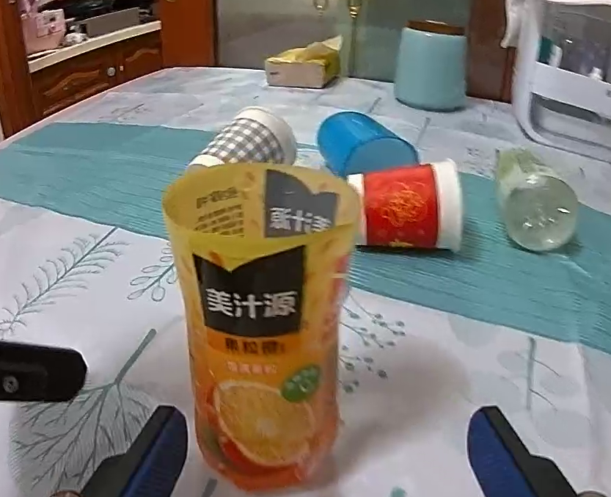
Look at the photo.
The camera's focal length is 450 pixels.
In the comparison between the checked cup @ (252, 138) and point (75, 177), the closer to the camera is the checked cup @ (252, 138).
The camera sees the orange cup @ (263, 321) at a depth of 127 millimeters.
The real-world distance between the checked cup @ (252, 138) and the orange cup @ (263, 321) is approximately 267 millimeters.
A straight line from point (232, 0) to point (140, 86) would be 263 millimeters long.
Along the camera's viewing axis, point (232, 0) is 830 millimeters out.
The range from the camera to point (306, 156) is 477 millimeters.
